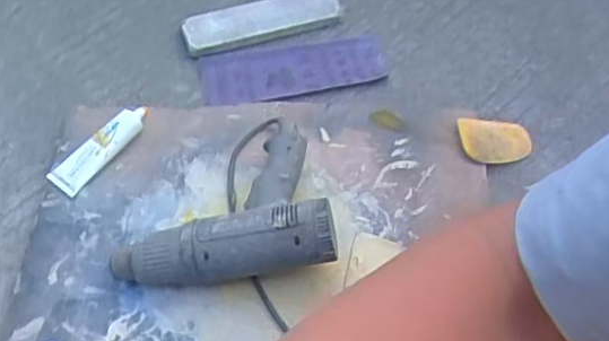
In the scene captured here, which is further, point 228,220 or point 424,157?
point 424,157

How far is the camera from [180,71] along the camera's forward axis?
0.925 metres

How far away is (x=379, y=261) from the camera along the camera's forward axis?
72.5cm

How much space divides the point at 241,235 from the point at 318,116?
0.273 m

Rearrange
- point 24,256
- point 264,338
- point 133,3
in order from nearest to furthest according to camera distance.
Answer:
point 264,338 < point 24,256 < point 133,3

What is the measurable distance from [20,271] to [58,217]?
7.5 centimetres

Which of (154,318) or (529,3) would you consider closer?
(154,318)

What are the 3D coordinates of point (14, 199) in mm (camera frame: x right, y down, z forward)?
(-363, 36, 810)

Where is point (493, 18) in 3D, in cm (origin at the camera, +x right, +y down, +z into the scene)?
(29.9, -24.1, 102.9)

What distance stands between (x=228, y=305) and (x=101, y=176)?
9.50 inches

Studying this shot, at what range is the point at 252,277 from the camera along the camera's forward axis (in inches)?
27.46

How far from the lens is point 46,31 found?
96.7 centimetres

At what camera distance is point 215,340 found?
0.675m

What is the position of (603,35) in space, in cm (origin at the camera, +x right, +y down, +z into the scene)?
(45.5, -20.5, 98.8)

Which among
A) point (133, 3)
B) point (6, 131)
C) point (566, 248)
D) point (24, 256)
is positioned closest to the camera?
point (566, 248)

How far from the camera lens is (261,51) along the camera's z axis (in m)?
0.900

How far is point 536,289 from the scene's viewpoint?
253 millimetres

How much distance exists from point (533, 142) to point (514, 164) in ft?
0.148

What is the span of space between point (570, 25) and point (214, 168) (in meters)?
0.596

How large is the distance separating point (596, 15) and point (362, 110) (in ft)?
1.410

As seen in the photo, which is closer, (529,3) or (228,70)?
(228,70)

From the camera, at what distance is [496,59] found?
0.957 meters

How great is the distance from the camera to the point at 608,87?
2.978 feet
